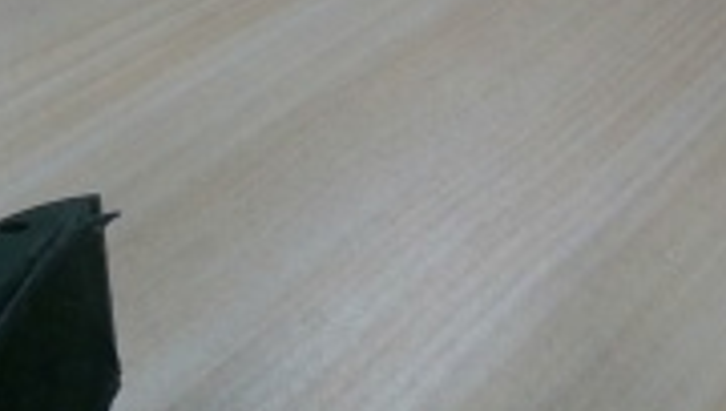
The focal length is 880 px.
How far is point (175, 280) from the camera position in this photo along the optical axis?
13.3cm

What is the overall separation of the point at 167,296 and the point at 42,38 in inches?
2.39

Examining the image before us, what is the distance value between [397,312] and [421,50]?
5.7 cm

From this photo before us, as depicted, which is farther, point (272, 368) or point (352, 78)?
point (352, 78)

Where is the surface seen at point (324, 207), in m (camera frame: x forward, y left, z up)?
(0.143, 0.006, 0.000)

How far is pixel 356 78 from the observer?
0.16 meters

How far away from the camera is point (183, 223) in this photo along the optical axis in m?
0.14

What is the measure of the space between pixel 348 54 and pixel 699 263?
7.3cm

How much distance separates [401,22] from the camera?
0.560ft

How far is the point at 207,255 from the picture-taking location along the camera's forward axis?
13.6cm

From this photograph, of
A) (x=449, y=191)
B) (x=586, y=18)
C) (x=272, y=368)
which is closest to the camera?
(x=272, y=368)

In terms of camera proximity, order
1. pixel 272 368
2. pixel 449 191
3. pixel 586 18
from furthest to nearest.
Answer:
pixel 586 18
pixel 449 191
pixel 272 368

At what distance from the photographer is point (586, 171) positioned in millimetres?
152

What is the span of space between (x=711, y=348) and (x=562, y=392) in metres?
0.03

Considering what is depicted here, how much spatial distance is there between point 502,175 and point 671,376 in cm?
4.3

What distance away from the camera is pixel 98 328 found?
0.09m

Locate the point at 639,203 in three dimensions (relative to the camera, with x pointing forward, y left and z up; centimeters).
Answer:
(14.9, -4.7, 0.0)

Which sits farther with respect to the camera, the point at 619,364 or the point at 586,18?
the point at 586,18

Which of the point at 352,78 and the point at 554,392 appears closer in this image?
the point at 554,392

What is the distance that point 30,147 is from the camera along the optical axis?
0.14 metres

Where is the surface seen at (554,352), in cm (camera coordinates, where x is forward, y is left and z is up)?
(13.1, -2.9, -2.2)

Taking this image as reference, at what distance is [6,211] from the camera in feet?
0.45

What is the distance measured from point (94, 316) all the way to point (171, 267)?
4.0cm
